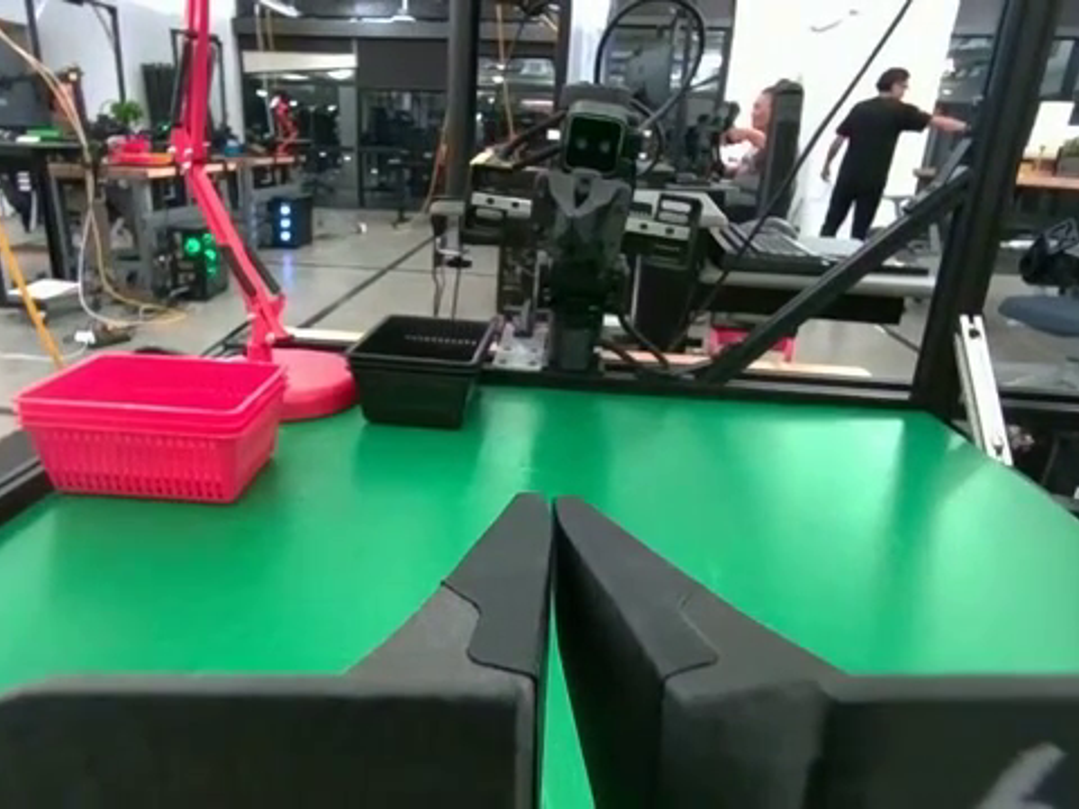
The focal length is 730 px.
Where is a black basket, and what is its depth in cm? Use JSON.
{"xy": [403, 367], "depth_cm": 60.5}
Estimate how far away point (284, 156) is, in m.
5.15
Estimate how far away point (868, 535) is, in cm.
47.6
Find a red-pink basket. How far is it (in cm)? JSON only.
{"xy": [149, 425], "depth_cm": 46.0}
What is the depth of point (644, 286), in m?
1.07
